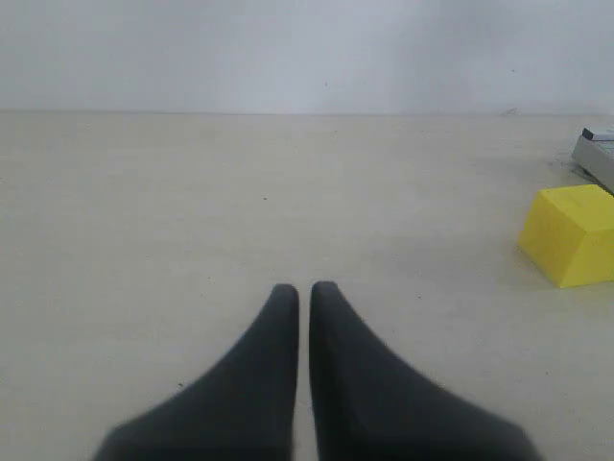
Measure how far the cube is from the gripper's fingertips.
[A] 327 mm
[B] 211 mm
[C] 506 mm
A
